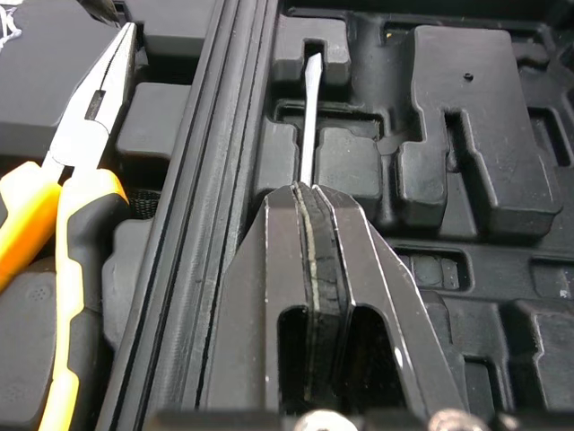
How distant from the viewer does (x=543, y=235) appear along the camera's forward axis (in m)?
0.107

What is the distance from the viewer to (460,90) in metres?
0.127

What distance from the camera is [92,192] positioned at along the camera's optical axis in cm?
10.7

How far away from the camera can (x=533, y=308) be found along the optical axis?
3.66 inches

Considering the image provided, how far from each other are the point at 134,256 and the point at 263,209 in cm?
4.6

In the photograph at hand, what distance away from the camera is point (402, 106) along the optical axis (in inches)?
5.23

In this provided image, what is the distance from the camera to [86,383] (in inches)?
3.31

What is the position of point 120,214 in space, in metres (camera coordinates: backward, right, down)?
(-0.108, -0.052, 0.000)

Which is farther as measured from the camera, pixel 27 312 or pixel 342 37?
pixel 342 37

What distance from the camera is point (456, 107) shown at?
12.3 cm

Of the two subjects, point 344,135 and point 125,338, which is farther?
point 344,135

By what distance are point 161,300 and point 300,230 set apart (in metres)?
0.044

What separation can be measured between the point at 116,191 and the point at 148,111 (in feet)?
0.119

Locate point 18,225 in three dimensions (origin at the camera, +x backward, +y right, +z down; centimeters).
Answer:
(-10.5, -8.1, 0.3)

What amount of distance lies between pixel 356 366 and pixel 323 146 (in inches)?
3.01

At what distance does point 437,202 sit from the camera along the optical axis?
0.106 metres

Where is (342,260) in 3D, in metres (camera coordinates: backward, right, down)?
(-0.063, 0.010, 0.008)

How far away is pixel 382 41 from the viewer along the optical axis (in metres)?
0.159

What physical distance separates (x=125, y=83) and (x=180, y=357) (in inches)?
4.28

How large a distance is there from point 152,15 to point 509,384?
0.184 meters

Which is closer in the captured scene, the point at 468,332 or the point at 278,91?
the point at 468,332
